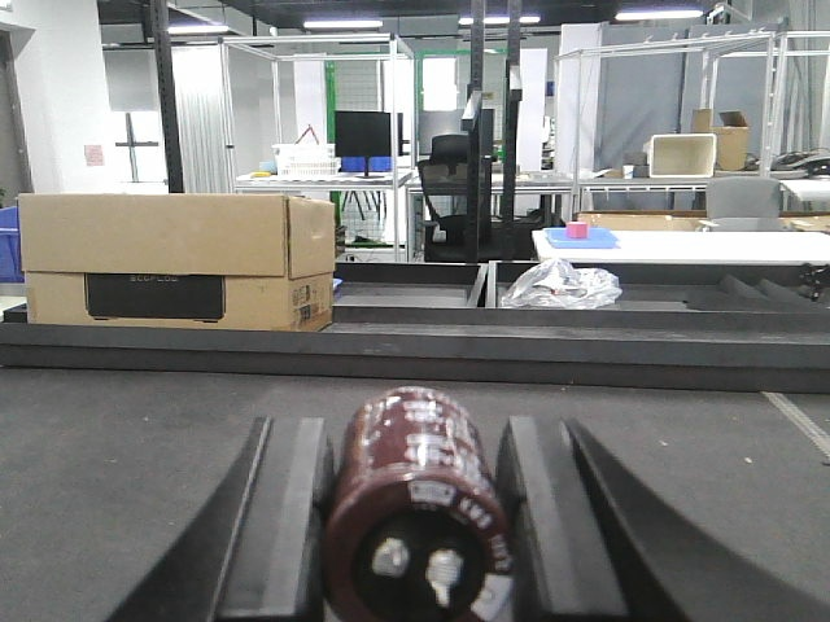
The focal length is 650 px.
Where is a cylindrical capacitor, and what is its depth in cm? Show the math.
Pixel: (415, 472)
Edges: (331, 504), (499, 504)
Size in the image = 499 − 331 = 168 px
Real size ≈ 2.5 cm
Depth = focal length × real size / size in the image = 650 × 2.5 / 168 = 9.7 cm
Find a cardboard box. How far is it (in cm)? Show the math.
Pixel: (177, 259)
Edges: (177, 195), (177, 327)
Size in the image = 327 − 195 = 132 px
Real size ≈ 21.0 cm
Depth = focal length × real size / size in the image = 650 × 21.0 / 132 = 103.4 cm
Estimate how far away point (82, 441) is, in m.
0.842
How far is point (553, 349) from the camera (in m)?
0.951
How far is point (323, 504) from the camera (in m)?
0.094
